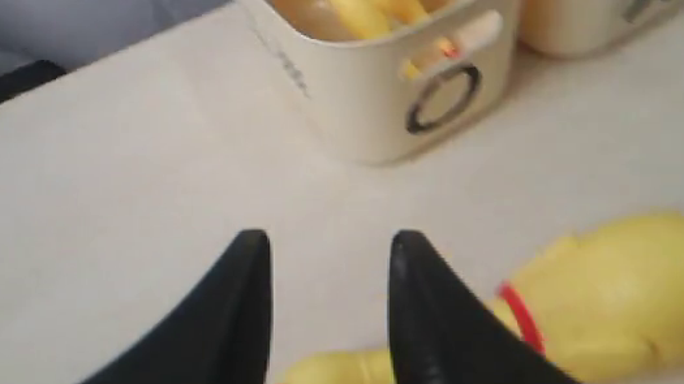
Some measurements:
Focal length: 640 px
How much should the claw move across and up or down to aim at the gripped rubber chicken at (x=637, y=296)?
149 millimeters to the right and 126 millimeters down
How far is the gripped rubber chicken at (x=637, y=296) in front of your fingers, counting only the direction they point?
approx. 161 millimeters
